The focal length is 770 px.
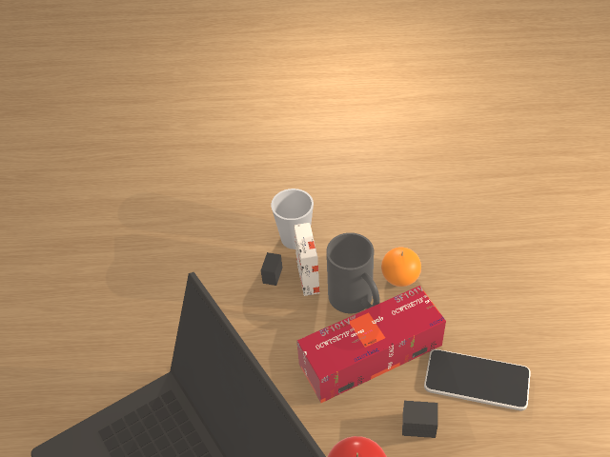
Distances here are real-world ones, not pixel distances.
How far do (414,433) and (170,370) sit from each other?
357mm

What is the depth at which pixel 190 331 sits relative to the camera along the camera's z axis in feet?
3.382

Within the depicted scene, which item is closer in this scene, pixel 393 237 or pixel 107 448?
pixel 107 448

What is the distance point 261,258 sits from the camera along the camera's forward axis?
1259 mm

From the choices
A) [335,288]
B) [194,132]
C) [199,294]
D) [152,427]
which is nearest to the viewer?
[199,294]

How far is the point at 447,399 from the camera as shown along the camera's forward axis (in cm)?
108.0

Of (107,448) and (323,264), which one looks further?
(323,264)

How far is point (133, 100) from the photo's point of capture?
5.020ft

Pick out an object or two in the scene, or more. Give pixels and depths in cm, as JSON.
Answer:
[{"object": "mug", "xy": [354, 281], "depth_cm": 111.9}, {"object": "block", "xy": [419, 419], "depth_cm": 102.1}, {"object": "box", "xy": [370, 343], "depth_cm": 106.7}]

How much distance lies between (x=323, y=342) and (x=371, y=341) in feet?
0.216

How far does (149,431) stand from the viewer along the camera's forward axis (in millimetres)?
1057

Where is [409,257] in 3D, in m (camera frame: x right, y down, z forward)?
(0.159, 0.044, 1.176)

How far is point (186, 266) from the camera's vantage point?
4.120 feet

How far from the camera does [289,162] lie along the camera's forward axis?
55.08 inches

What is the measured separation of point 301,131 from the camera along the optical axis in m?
1.450

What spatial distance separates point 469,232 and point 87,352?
63.2 centimetres

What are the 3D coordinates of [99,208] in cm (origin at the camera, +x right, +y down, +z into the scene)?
(-35.5, -3.5, 134.7)

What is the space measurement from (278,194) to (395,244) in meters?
0.208
